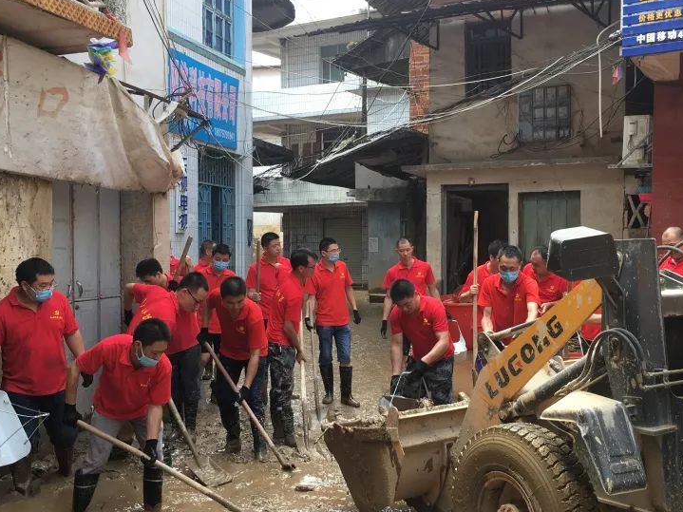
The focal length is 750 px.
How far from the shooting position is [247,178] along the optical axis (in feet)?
46.7

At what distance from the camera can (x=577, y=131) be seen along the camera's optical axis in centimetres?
1385

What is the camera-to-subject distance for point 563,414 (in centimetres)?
329

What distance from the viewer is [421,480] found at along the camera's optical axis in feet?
14.8

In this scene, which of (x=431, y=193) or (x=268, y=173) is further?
(x=268, y=173)

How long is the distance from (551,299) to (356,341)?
6.13 metres

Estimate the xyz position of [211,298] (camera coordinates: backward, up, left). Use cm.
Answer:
(-734, -42, 126)

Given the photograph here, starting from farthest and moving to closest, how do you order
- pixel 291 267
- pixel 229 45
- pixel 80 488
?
pixel 229 45, pixel 291 267, pixel 80 488

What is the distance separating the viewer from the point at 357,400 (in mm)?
8449

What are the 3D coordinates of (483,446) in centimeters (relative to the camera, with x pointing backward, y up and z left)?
(-368, -95, -71)

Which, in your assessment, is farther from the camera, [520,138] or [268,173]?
[268,173]

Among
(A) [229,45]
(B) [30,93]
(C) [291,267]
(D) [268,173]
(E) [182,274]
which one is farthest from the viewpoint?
(D) [268,173]

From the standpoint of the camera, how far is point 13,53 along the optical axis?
5875 millimetres

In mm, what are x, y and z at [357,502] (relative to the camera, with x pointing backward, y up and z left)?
(-4618, -1530, -102)

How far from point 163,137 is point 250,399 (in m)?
2.89

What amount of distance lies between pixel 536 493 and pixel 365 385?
6235mm

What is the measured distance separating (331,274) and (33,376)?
3617mm

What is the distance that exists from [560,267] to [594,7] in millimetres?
11604

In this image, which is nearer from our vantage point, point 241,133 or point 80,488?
point 80,488

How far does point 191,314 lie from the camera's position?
679cm

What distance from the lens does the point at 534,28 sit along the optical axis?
14.2m

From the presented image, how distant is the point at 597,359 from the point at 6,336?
3983 mm

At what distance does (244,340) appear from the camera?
6.64 metres
